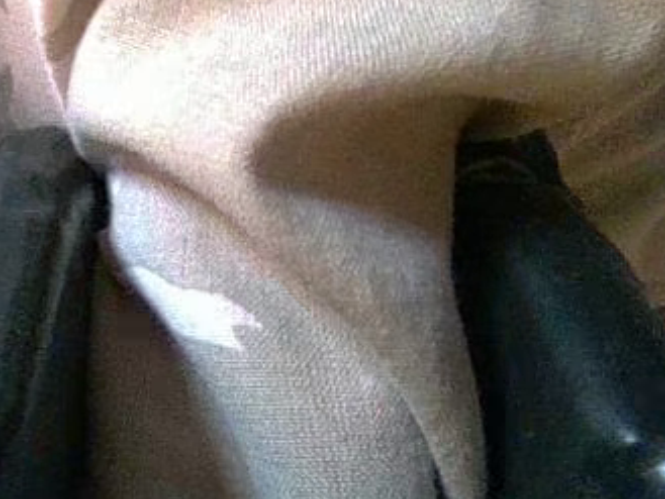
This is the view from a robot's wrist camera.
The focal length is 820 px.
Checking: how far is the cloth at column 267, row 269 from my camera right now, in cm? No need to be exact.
7
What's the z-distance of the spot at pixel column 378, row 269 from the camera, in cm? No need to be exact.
6
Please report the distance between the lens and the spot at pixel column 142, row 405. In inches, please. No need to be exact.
3
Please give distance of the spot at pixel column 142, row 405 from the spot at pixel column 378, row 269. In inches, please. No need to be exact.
1
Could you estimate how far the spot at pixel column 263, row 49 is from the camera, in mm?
60
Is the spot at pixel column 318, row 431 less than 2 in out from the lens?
no
